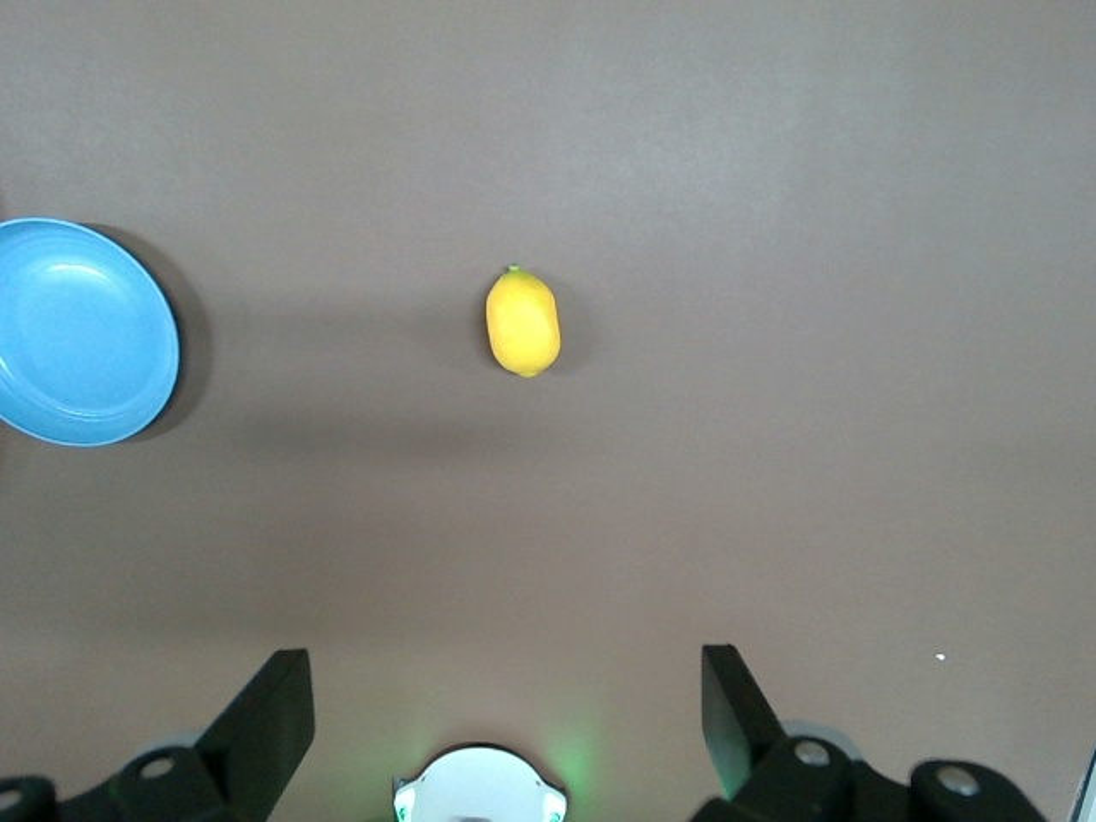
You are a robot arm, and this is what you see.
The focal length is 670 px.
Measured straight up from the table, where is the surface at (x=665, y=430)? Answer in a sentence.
The surface at (x=665, y=430) is 0 millimeters above the table.
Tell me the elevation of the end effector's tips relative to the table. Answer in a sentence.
The tool tip's height over the table is 447 millimeters.
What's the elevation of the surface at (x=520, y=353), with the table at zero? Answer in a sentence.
Measured up from the table, the surface at (x=520, y=353) is at 55 millimeters.
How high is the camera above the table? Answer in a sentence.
The lens's height over the table is 588 millimeters.
